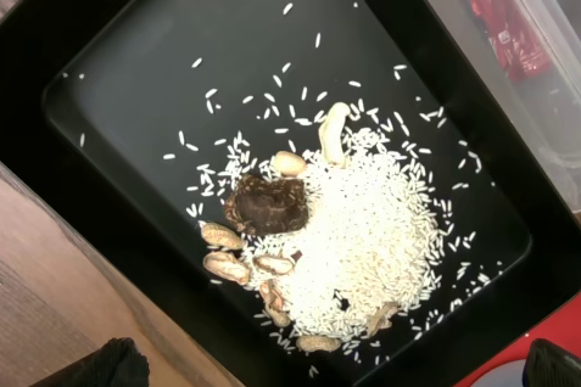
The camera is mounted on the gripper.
What lateral offset do the fingertips have to make up to be aligned with the black tray at (130,43)? (in m) Answer in a sentence.
To line the gripper up with the black tray at (130,43), it needs to move 0.103 m left.
What is the projected distance from the fingertips to the black tray at (130,43) along the approach direction? (in m) Answer in a sentence.
The fingertips would come level with the black tray at (130,43) after a forward move of 0.146 m.
